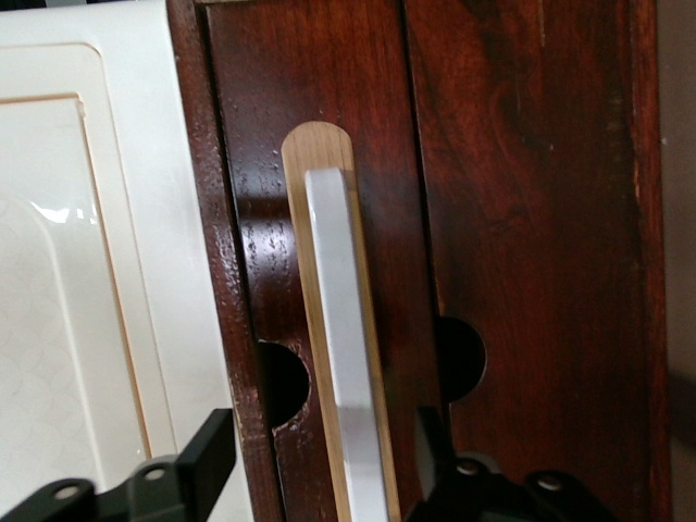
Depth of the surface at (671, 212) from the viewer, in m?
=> Approx. 0.179 metres.
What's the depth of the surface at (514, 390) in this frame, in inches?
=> Approx. 7.5 inches.
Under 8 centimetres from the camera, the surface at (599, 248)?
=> No.
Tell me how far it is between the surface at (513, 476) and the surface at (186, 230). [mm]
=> Approx. 186 millimetres.
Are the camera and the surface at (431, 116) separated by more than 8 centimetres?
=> Yes.
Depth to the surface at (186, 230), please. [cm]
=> Approx. 17.5 centimetres.
